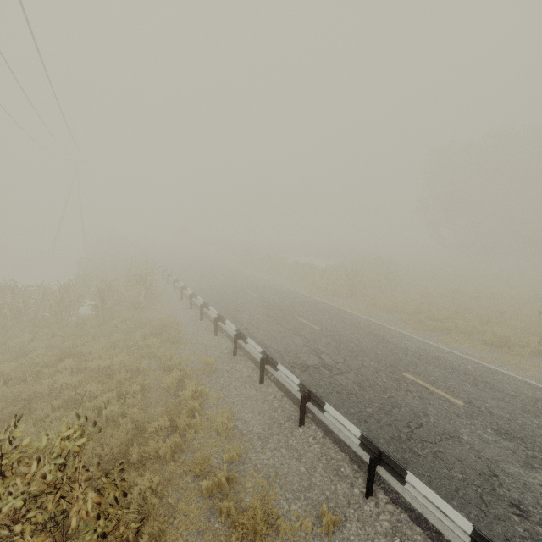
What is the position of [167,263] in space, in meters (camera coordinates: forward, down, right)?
(28.47, -0.76, -10.90)

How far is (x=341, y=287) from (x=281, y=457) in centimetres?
1495

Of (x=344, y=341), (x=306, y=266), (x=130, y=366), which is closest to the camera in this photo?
(x=130, y=366)

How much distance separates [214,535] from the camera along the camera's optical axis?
14.4ft

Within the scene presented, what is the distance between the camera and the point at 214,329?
11.8m

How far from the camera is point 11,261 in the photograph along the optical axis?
31.4 meters

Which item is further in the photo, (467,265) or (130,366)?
(467,265)

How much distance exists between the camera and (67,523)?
4.45 metres

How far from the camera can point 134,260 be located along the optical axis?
2055cm

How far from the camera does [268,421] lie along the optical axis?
692cm

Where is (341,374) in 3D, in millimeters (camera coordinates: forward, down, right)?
(8734, 3344, 2279)

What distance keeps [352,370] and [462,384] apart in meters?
3.33

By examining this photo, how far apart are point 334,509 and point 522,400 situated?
6735 mm

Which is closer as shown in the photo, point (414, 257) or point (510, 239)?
point (510, 239)

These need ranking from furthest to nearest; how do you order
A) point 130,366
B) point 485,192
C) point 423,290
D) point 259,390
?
1. point 485,192
2. point 423,290
3. point 130,366
4. point 259,390

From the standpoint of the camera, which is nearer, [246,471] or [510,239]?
[246,471]

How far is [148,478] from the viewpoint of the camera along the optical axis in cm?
494

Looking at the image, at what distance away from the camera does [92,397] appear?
7430 mm
